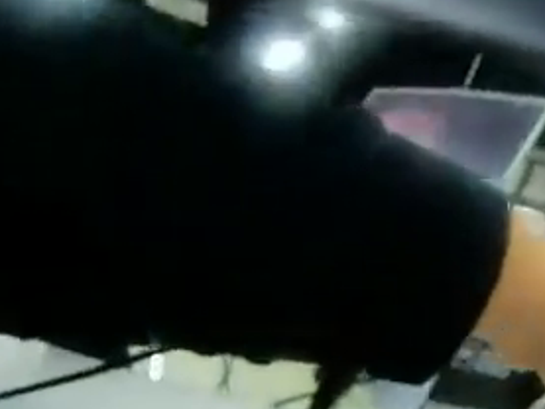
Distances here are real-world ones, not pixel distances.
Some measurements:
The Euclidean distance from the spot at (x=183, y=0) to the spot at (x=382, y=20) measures 439.1cm.
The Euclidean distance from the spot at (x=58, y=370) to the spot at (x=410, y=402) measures 201.6cm.
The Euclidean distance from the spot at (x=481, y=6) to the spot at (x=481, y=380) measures 207.6cm.
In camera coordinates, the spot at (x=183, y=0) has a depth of 419.0cm.
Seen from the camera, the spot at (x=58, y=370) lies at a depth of 26.9cm.
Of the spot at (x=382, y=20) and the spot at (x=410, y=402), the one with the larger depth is the spot at (x=410, y=402).
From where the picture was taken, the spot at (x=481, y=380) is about 188.0cm away.
